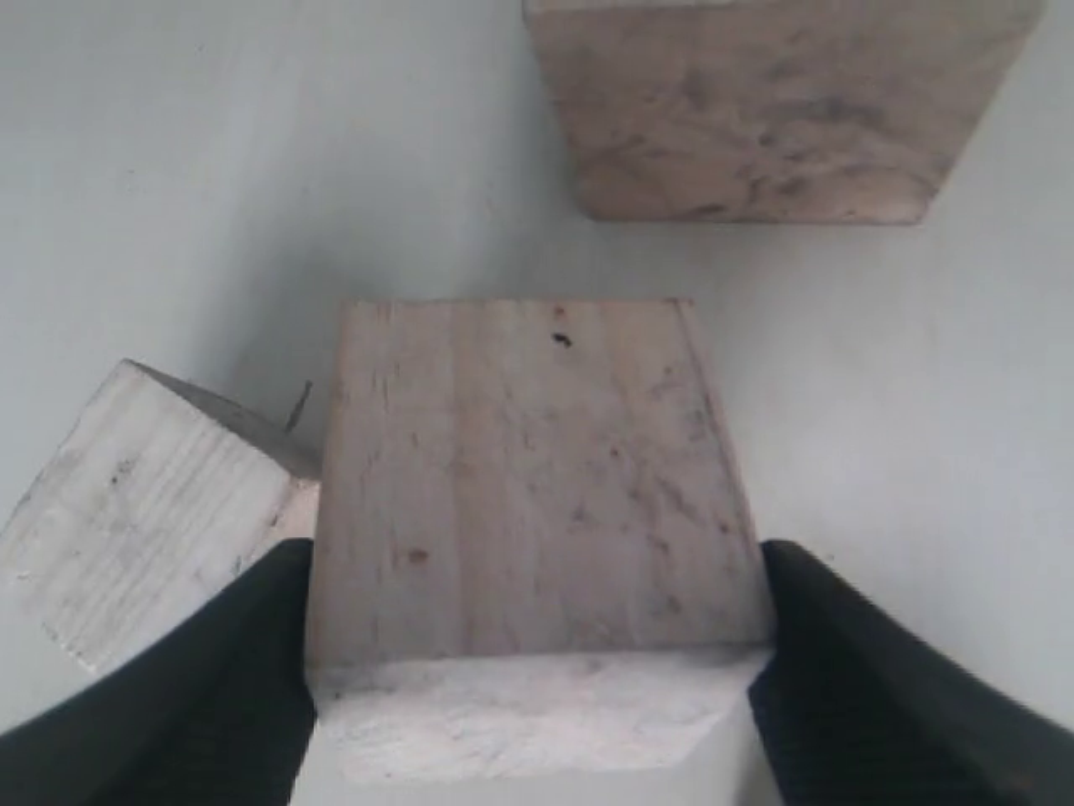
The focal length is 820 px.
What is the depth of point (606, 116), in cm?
16.1
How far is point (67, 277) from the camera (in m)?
0.24
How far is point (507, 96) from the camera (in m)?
0.22
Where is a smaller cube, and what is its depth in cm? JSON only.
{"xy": [143, 511], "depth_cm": 16.1}
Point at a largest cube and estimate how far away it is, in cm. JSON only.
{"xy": [772, 101], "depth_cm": 15.1}
